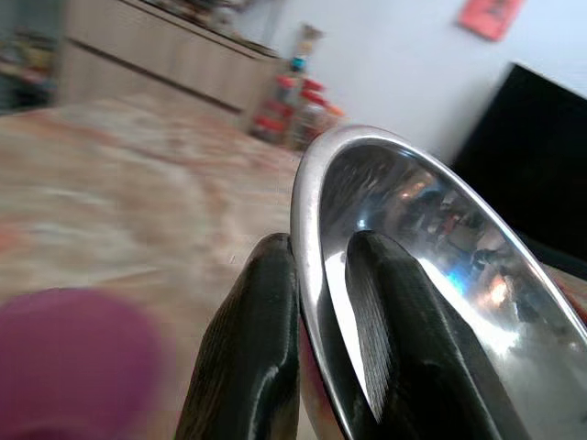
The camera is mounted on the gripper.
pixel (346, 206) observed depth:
155 mm
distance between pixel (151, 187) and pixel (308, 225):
412 mm
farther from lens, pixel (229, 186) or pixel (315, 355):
pixel (229, 186)
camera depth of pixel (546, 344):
180 mm
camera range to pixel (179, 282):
329 mm
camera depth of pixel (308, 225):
93 mm
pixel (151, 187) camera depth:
461 mm
